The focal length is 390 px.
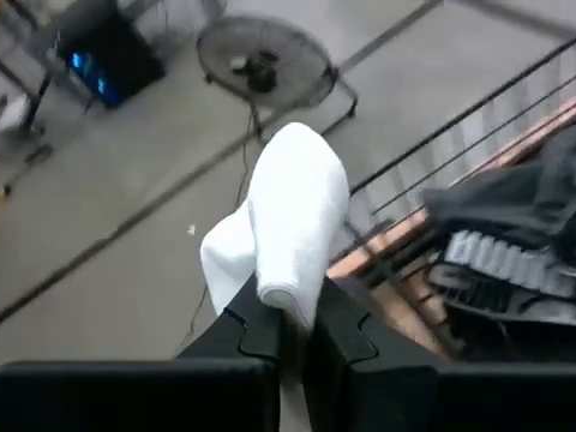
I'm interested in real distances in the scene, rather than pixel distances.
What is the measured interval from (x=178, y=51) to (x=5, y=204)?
5.233ft

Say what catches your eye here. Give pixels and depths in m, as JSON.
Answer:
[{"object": "small white cloth", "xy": [281, 222], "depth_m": 0.086}]

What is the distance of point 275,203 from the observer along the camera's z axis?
0.090 m

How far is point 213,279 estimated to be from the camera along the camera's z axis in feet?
0.368

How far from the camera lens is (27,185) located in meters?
2.502

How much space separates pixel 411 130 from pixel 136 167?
146.8 cm

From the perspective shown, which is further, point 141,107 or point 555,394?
point 141,107

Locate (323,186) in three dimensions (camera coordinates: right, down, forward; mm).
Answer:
(8, -7, 94)

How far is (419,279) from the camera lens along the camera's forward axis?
14.74 inches

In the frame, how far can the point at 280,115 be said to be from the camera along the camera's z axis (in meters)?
1.915

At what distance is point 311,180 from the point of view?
93 mm

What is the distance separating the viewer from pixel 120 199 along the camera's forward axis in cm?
205.0

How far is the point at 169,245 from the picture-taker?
1.736 metres

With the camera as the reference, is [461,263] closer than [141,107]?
Yes

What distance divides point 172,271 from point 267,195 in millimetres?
1650

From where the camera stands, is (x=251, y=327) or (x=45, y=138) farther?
(x=45, y=138)

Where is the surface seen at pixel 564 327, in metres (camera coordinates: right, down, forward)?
(0.173, 0.070, 0.257)

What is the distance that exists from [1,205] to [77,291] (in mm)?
1235
